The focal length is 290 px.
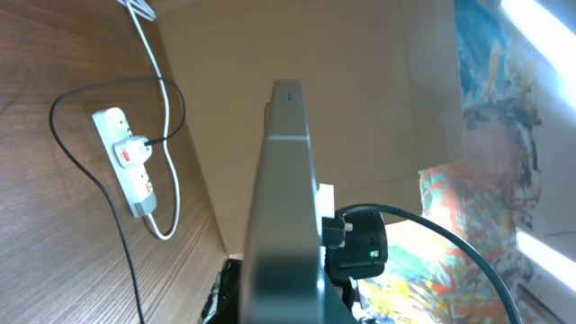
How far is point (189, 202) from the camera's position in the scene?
776mm

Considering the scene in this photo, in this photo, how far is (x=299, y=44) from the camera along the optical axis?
78.2cm

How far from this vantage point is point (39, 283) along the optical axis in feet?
1.15

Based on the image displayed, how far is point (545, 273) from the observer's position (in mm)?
2366

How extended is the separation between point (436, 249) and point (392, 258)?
36.8 centimetres

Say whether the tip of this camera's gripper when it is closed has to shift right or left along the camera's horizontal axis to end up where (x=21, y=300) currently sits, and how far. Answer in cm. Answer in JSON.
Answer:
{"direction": "left", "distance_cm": 30.2}

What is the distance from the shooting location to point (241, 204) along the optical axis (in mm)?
928

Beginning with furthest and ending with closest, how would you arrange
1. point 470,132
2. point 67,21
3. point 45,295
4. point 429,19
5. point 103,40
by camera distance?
point 470,132, point 429,19, point 103,40, point 67,21, point 45,295

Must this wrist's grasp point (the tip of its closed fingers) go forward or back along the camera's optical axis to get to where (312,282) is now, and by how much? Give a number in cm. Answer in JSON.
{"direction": "back", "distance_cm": 4.0}

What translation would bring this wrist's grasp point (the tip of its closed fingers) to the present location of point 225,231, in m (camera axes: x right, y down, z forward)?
(-0.207, 0.193, 0.866)

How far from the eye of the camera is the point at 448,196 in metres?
2.34

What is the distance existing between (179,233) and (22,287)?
371mm

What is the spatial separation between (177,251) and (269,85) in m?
0.49

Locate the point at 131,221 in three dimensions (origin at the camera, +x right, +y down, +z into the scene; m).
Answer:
(-0.289, 0.109, 0.535)

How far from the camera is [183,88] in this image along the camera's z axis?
82.7cm

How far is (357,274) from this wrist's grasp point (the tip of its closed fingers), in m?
0.23

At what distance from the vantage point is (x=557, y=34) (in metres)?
1.50

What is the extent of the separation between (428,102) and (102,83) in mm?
791

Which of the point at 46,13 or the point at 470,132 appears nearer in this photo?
the point at 46,13

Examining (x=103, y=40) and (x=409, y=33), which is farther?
(x=409, y=33)

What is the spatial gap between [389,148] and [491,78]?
1.80 metres

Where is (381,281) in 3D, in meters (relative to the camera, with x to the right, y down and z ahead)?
(0.824, 1.053, 2.582)

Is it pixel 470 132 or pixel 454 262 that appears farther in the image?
pixel 454 262

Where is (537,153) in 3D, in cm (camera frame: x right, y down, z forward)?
(190.7, -7.2, 220.6)

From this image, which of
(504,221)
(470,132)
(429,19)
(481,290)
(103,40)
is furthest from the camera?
(481,290)

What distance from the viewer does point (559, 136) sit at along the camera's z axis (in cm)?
216.5

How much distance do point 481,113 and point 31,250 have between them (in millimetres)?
2565
